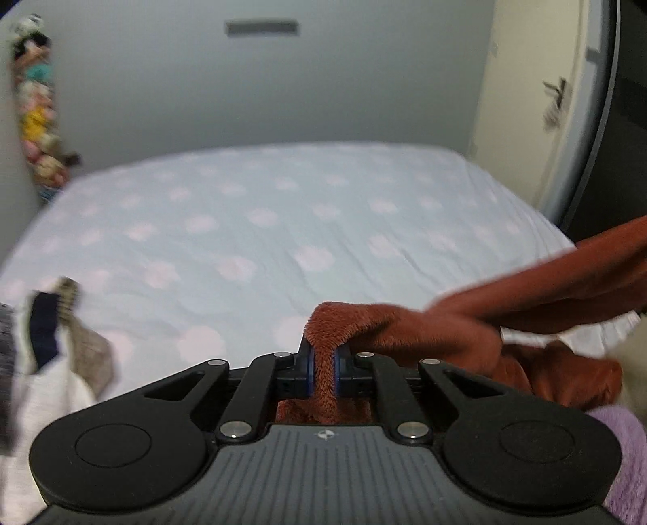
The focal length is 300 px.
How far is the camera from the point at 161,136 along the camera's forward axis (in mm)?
1200

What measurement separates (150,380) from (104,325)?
0.15 m

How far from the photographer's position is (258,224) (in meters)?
0.62

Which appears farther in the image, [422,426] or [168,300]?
[168,300]

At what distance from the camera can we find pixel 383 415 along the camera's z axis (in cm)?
6.8

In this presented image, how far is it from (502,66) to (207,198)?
229.0 centimetres

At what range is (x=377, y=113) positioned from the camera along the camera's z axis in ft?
4.96

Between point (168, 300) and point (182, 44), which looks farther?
point (182, 44)

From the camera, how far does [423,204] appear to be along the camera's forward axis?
726mm

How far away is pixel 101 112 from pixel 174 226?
3.548ft

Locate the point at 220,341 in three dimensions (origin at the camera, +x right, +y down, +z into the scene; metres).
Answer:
(-0.136, 0.090, 0.389)

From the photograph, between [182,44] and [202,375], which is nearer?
[202,375]

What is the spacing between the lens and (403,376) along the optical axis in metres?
0.09

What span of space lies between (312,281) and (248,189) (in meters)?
0.38

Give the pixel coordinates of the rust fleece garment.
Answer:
[465,323]

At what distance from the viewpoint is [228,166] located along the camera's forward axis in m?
0.86

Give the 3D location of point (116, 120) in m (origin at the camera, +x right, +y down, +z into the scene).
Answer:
(-0.982, -0.742, 1.064)

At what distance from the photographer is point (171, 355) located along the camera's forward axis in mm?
362

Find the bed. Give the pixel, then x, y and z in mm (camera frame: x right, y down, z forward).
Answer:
(283, 226), at (-77, -100, 616)
